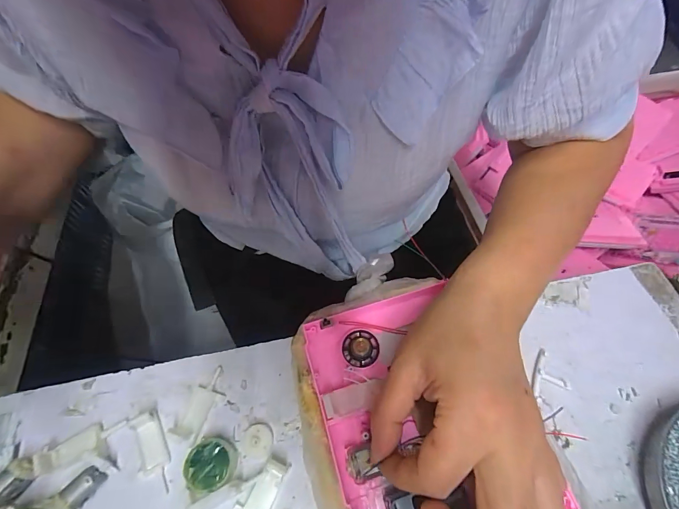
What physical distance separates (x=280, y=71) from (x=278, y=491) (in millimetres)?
280

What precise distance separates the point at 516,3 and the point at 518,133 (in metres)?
0.08

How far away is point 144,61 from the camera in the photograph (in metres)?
0.20

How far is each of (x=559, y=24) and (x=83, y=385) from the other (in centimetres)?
42.4

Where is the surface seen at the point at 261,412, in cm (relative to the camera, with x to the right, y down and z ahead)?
(-6.2, 12.6, 27.8)

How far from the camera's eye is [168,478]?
257 mm

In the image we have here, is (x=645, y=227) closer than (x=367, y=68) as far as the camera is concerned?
No

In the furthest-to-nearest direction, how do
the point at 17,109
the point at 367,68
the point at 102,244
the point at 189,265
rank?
the point at 102,244 > the point at 189,265 > the point at 17,109 > the point at 367,68

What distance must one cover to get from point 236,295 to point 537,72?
0.38 meters

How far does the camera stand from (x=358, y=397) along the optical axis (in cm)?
24.7

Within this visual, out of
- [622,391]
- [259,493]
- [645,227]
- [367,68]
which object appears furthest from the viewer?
[645,227]

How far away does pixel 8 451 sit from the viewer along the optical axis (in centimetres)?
26.8

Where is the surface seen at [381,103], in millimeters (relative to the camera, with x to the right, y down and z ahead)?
(27, -96, 217)

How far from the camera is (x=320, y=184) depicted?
242 millimetres

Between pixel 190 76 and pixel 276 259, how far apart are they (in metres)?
0.28

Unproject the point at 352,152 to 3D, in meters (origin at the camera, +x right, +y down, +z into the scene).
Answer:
(0.009, -0.072, 0.240)

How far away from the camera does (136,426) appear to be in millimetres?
268

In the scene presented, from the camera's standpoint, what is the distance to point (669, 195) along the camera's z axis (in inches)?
29.00

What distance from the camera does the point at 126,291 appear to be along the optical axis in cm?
74.3

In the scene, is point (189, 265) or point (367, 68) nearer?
point (367, 68)

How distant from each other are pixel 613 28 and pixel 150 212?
884mm

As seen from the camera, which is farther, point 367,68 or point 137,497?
point 137,497

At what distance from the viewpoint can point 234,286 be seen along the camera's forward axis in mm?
439
